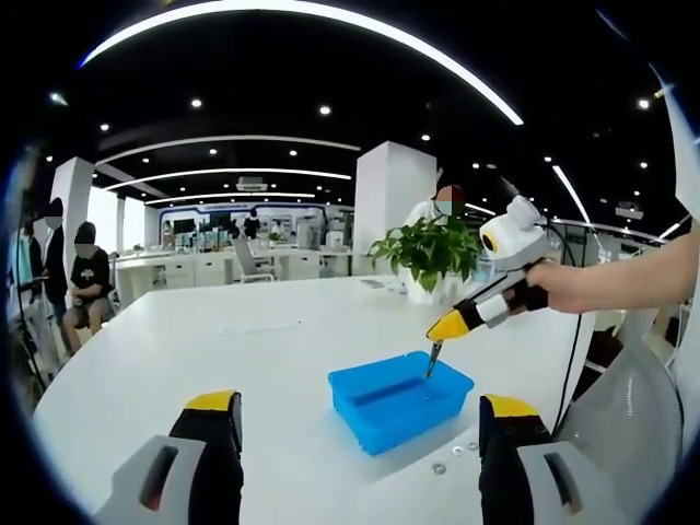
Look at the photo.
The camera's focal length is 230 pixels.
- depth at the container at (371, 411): 28.8 centimeters
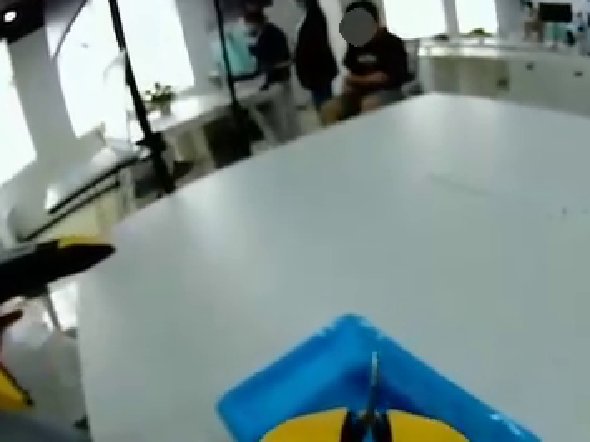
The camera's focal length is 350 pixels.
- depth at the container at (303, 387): 24.1 centimeters
